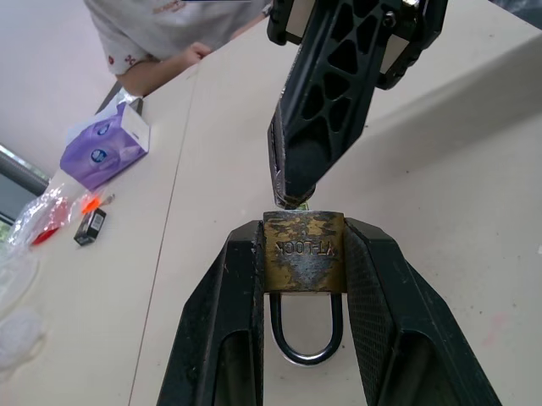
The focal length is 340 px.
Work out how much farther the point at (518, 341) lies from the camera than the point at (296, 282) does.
5.2 centimetres.

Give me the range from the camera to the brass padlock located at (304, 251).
9.3 centimetres.

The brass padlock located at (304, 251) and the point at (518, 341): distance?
11.9 centimetres.

